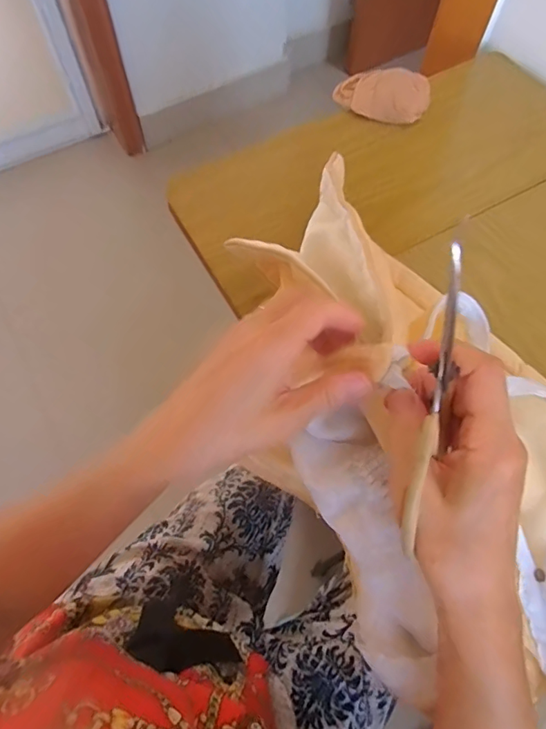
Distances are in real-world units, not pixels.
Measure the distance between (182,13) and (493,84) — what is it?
3.602 ft

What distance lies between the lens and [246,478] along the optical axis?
62.0 centimetres

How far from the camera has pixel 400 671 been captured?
274 millimetres

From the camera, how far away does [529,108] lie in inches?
19.88

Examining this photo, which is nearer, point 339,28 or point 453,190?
point 453,190

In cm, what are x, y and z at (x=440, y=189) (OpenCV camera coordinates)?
(15.9, -16.6, 45.6)

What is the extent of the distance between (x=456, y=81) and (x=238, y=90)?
1.216 metres

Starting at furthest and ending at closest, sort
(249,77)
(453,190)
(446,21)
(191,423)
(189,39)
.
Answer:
(249,77), (189,39), (446,21), (453,190), (191,423)

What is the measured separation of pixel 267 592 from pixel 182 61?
4.657ft

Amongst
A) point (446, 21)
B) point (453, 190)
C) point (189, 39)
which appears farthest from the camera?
point (189, 39)

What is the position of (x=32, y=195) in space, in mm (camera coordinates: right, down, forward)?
(-779, -548, 1554)

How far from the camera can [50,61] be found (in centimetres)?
134.9

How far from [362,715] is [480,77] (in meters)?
0.691

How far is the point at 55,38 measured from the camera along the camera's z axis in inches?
51.17

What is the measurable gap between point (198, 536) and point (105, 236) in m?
1.390

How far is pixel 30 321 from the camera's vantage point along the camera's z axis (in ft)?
5.766

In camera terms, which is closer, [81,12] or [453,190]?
[453,190]

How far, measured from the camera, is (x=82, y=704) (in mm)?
237

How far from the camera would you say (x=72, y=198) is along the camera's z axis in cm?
157.5

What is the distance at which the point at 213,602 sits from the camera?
528mm

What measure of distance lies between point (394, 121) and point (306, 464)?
369 millimetres

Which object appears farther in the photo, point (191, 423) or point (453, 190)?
point (453, 190)

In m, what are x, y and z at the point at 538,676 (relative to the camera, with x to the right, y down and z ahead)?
(0.155, 0.182, 0.280)
